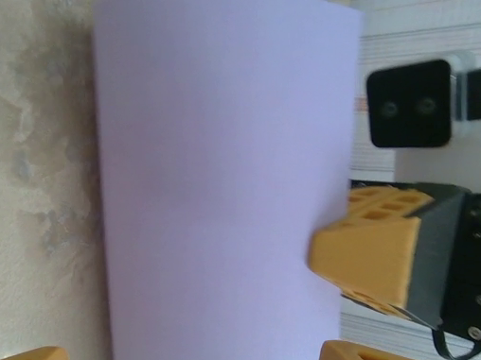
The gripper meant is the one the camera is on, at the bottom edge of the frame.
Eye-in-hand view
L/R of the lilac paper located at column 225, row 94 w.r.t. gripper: right
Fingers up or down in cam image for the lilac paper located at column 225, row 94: up
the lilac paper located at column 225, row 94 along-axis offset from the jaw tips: 5.7cm
